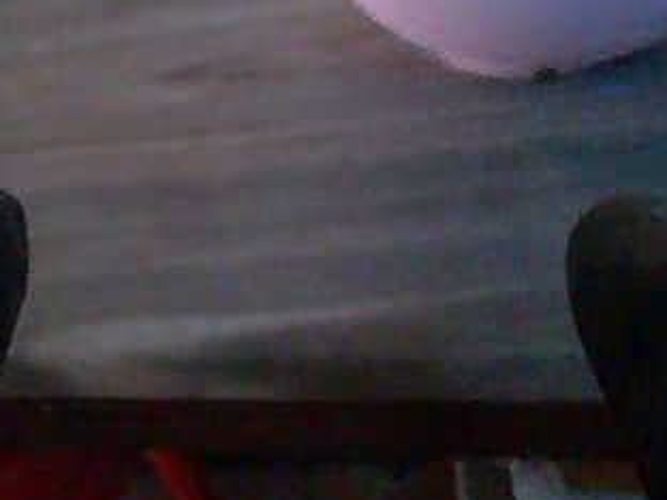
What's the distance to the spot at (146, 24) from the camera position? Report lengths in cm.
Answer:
28.9 centimetres
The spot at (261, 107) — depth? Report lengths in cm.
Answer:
24.4 centimetres
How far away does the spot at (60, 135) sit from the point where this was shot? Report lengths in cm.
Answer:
23.9 centimetres
